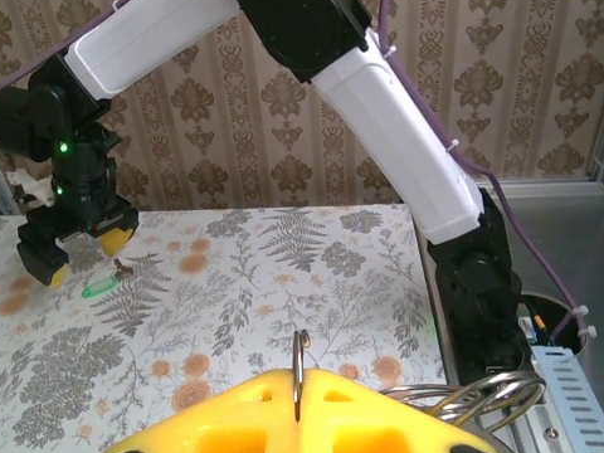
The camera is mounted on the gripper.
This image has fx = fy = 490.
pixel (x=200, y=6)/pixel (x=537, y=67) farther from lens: Pixel (x=537, y=67)
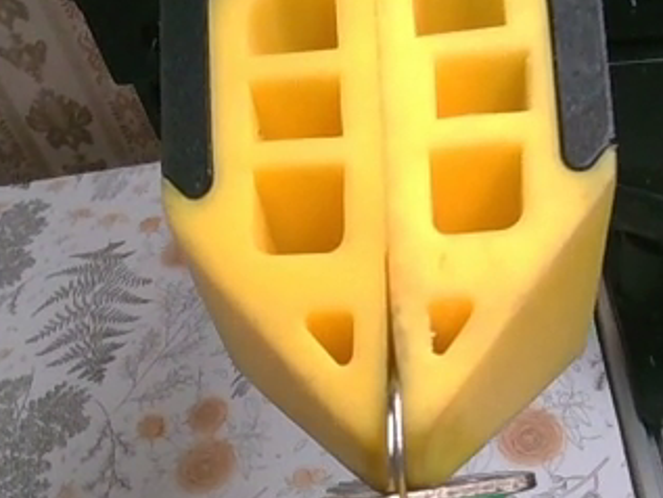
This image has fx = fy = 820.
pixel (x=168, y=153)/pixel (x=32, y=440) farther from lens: Pixel (x=32, y=440)
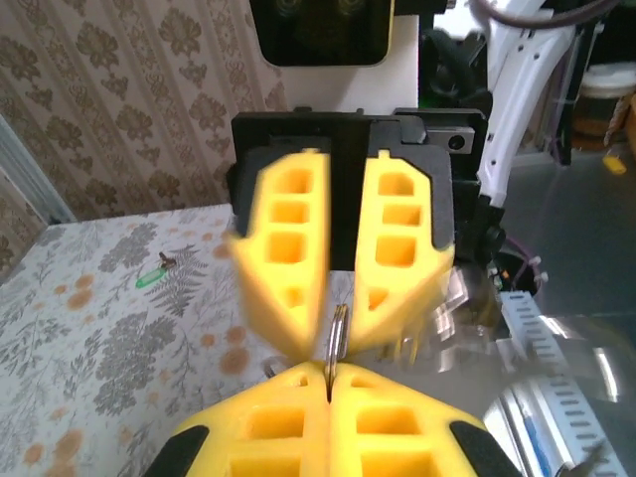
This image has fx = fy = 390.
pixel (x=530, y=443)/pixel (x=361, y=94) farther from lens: Pixel (x=530, y=443)
